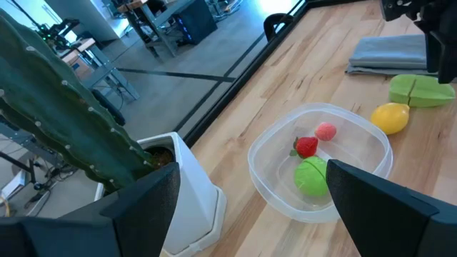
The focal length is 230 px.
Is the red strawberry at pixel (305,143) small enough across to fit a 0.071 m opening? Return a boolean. true
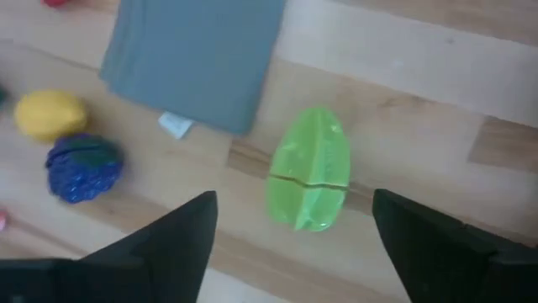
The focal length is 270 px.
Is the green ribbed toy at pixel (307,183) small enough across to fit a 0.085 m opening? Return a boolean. true
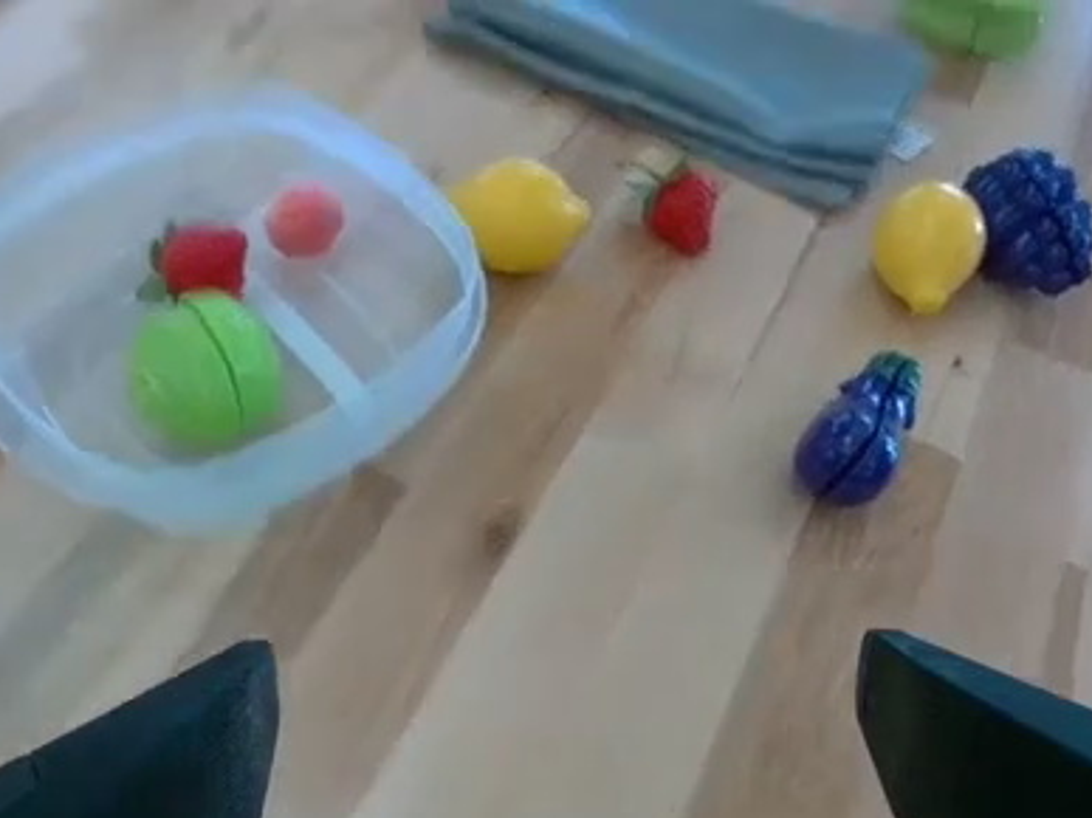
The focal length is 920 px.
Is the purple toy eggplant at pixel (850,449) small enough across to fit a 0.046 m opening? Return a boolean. true
